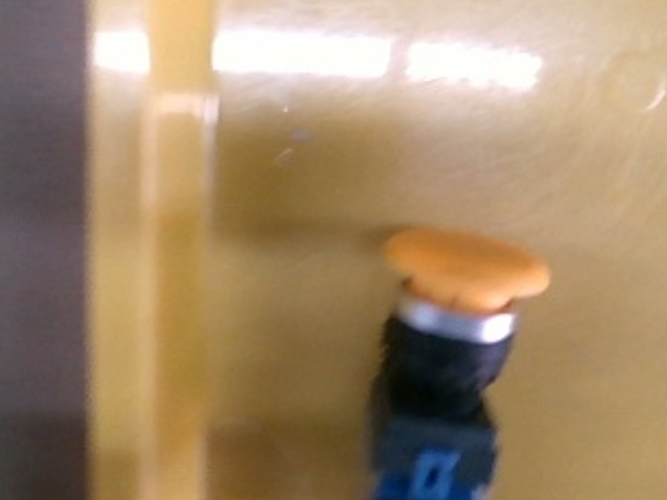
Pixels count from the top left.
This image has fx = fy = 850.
Input: Could you work out the distance between pixel (295,148) and the yellow button at (446,398)? Round it.
Output: Looks like 0.07 metres.
Input: Camera-to-yellow button at (446,398) range? Round it.
Output: I'd estimate 0.20 metres.
Input: How far does pixel (115,71) lie from the point of view of this shot? Round it.
Output: The depth is 0.19 metres.
Input: Estimate the distance between the camera and pixel (5,308). Round it.
Output: It's roughly 0.23 metres from the lens.
Input: How far does pixel (564,356) lie from the point of view of this shot? Round it.
Output: It's roughly 0.23 metres from the lens.
Input: distance camera pixel (295,148)
Round it.
Output: 0.22 metres, roughly.
Input: Does pixel (652,1) fall at a range of less than 0.099 metres from the camera? Answer yes or no.
Output: No
